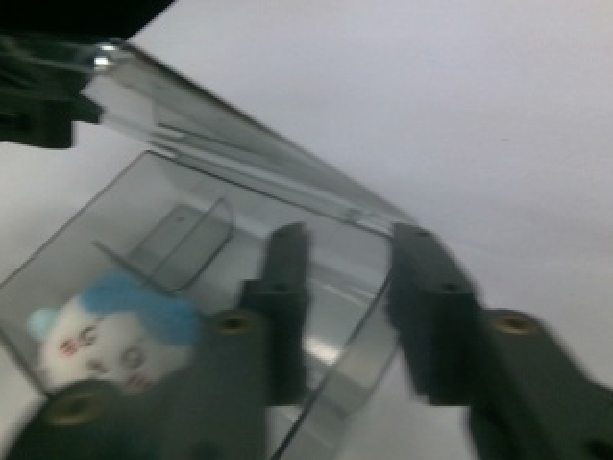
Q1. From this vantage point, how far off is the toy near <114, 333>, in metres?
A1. 0.169

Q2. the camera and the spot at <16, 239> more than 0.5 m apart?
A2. No

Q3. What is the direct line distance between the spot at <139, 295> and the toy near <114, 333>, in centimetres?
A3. 1.9

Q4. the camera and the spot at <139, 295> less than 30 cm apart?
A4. Yes

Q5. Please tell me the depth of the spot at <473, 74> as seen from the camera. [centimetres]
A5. 27.3

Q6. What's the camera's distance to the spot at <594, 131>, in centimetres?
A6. 21.4

